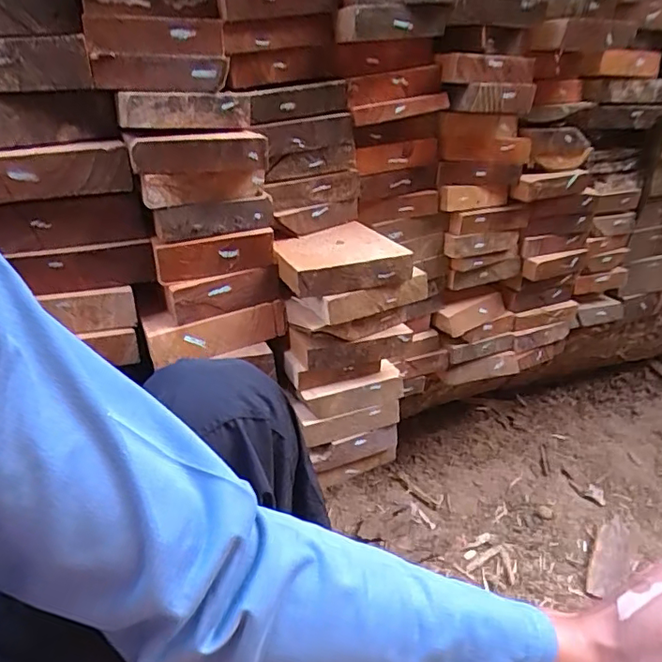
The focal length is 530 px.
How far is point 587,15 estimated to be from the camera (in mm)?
607

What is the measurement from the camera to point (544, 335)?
2.860 ft

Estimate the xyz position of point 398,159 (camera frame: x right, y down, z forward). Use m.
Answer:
(0.083, -0.213, 0.665)

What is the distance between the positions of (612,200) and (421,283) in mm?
447

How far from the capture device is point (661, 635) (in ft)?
1.029

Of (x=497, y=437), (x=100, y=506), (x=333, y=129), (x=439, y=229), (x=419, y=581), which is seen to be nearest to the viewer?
(x=100, y=506)

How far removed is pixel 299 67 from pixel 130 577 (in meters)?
0.517

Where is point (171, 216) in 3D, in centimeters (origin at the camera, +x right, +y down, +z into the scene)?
(-15.3, -11.0, 51.1)

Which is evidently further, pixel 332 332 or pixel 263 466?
pixel 332 332

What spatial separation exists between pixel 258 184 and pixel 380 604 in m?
0.404

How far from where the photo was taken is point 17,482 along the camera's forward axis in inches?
8.96

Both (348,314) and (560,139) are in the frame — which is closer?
(348,314)

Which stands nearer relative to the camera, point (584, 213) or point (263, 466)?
point (263, 466)

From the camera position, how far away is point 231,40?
0.514 m

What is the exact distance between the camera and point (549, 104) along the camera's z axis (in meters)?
0.736

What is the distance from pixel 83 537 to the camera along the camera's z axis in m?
0.248

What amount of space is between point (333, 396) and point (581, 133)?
0.529m

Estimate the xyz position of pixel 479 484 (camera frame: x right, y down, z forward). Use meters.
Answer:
(0.258, 0.267, 0.929)

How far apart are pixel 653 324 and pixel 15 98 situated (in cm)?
113.6

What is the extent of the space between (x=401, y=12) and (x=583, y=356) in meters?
0.806

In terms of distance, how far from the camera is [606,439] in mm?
1043

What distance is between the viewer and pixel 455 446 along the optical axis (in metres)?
1.005

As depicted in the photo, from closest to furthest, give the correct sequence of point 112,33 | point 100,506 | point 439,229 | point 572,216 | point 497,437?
point 100,506
point 112,33
point 439,229
point 572,216
point 497,437
